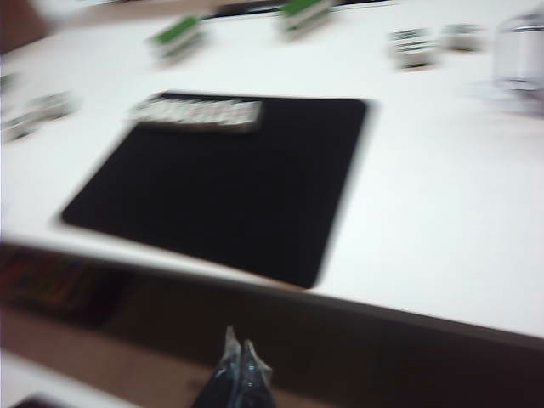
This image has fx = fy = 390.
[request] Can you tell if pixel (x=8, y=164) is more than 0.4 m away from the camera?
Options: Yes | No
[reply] Yes
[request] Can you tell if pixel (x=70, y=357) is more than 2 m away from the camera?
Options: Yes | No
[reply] No
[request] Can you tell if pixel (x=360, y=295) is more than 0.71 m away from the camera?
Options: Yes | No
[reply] No
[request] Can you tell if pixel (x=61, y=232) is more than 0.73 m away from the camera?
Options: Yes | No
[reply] No
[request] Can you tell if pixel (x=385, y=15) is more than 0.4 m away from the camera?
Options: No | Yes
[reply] Yes
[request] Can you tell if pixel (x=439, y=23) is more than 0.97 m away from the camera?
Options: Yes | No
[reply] No
